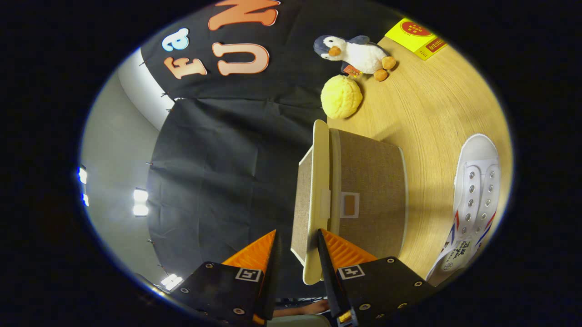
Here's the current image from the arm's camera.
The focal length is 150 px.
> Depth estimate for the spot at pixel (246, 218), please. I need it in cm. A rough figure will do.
83 centimeters.
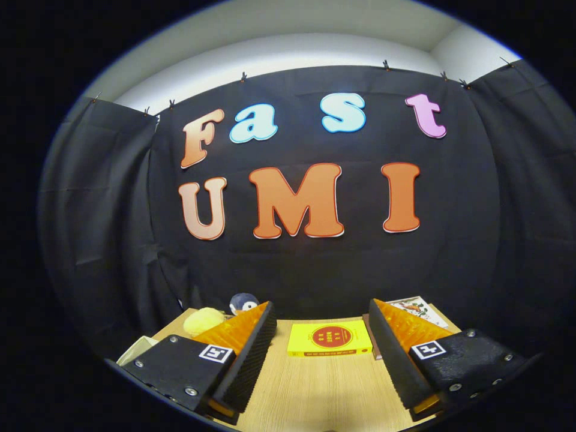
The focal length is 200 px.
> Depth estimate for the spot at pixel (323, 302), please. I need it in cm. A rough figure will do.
72 centimeters.
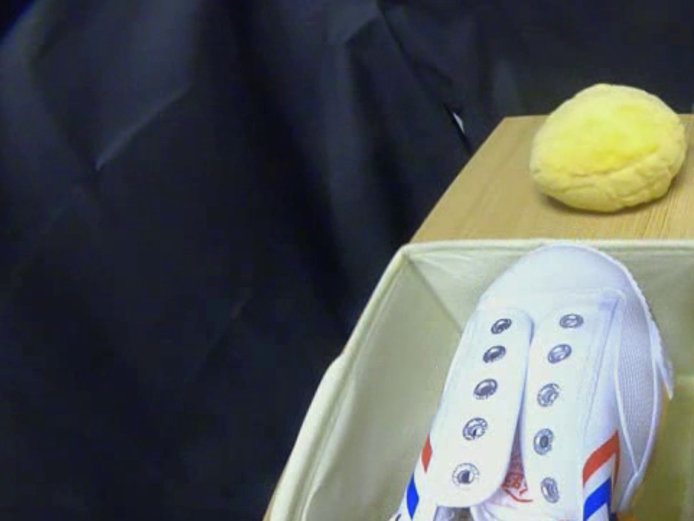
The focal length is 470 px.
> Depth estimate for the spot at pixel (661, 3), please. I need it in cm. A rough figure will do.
50 centimeters.
